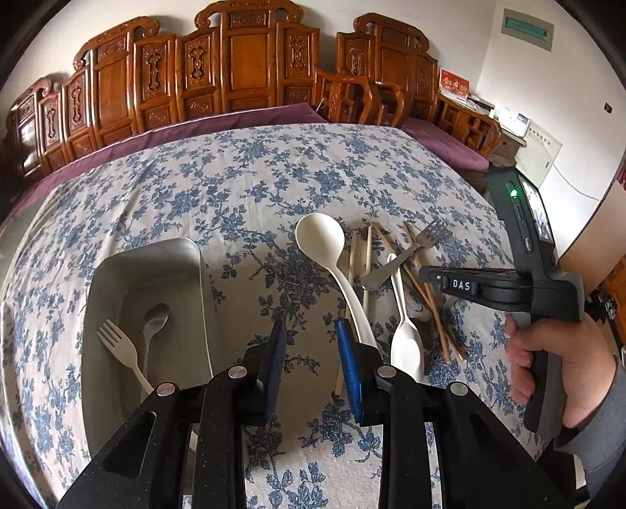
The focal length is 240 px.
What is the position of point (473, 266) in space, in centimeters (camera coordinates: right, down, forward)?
(23.1, 0.1, 29.0)

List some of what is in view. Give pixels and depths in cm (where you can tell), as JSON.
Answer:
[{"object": "fork", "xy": [117, 345], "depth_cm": 15.8}, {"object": "tray", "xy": [188, 251], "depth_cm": 20.6}, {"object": "sleeve", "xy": [605, 431]}]

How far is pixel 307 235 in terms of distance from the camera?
0.878ft

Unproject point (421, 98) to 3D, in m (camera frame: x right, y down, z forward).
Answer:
(0.681, -1.047, 1.122)

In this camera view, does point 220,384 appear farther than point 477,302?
No

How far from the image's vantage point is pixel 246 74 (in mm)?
839

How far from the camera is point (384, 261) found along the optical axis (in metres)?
0.28

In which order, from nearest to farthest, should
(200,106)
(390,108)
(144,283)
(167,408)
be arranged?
(167,408) → (144,283) → (390,108) → (200,106)

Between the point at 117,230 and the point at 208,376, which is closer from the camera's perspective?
the point at 208,376

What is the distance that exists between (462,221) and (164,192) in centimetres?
50.8

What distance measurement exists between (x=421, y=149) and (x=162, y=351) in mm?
685

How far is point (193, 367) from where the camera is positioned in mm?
179

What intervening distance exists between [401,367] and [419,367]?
0.055ft

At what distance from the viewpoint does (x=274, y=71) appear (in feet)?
2.84

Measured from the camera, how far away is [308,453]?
0.15 m

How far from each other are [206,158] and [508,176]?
0.47 metres

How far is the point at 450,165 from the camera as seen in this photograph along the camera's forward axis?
827 millimetres

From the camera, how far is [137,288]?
0.696ft
